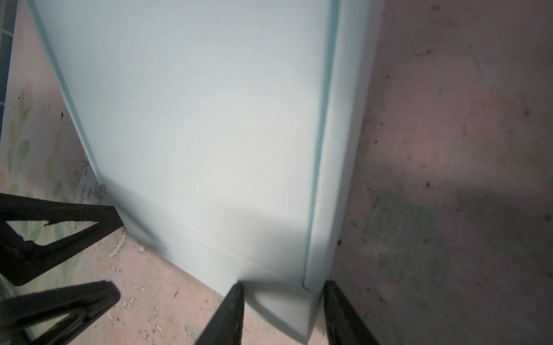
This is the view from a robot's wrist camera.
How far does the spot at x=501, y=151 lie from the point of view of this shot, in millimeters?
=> approximately 78 millimeters
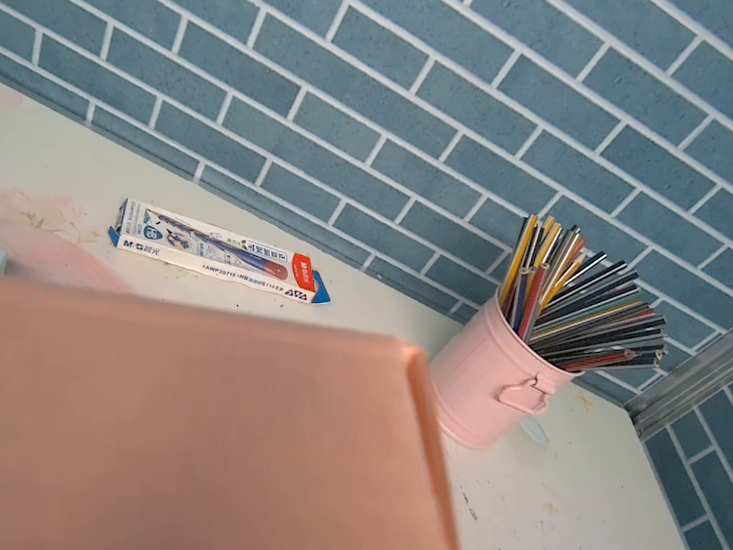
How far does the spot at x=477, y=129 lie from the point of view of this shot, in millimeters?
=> approximately 548 millimeters
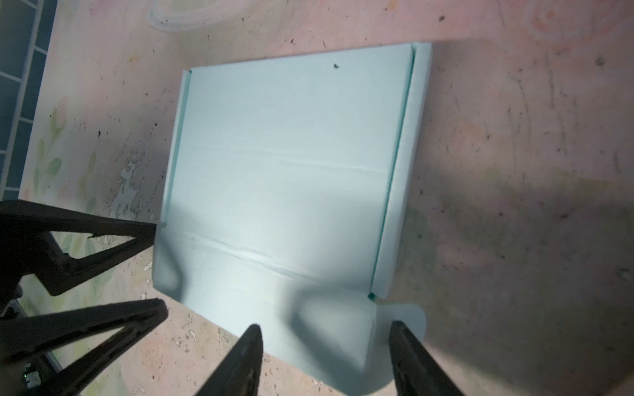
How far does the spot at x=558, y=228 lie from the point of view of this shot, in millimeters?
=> approximately 102 millimeters
